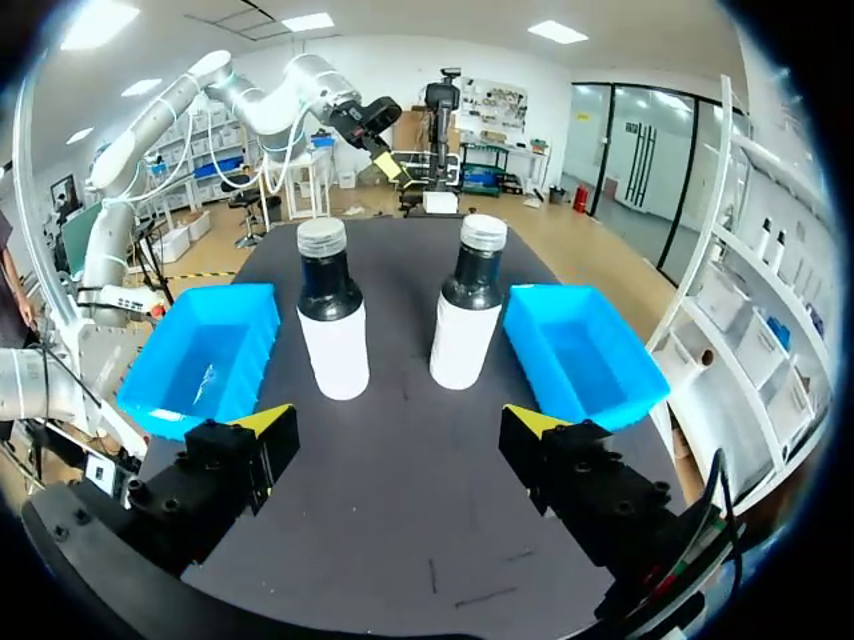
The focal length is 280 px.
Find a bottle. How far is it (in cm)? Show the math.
Location: (470, 299)
Opposite edges: (441, 295), (499, 310)
Span in pixels = sqrt((499 - 441)**2 + (310 - 295)**2) = 60 px
Real span ~ 5.8 cm
Depth = focal length * real span / span in pixels = 280 * 5.8 / 60 = 27.1 cm
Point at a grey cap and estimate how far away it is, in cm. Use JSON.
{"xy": [322, 236], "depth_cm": 19.9}
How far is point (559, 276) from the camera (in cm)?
207.9
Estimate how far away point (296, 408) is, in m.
0.29
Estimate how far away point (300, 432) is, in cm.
27.0
